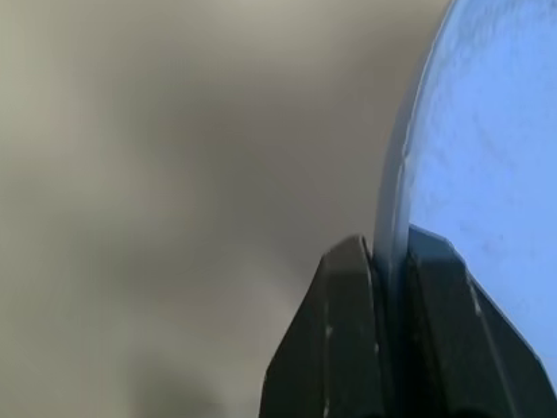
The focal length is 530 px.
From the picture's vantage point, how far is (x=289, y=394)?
0.063 meters

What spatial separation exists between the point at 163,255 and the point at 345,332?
12.2cm

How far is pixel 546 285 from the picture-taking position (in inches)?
4.90

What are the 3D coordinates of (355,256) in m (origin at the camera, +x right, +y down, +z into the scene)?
(0.012, 0.007, 0.083)

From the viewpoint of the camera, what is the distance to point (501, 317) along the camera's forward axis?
2.68 inches

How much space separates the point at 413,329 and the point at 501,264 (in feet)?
0.190

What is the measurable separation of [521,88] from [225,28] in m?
0.123

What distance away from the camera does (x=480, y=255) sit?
0.115 meters

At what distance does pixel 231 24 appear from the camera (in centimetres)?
21.4

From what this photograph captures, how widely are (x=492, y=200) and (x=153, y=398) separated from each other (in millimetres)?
117

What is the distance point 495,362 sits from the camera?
0.063 meters

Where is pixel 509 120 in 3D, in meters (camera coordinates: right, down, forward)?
(0.057, -0.022, 0.127)

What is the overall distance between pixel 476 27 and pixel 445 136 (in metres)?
0.028

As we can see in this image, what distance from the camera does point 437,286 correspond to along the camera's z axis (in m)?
0.072

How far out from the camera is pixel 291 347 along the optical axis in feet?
0.225

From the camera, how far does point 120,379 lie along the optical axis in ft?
0.541

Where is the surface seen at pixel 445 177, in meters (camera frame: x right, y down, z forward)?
(0.037, -0.007, 0.114)
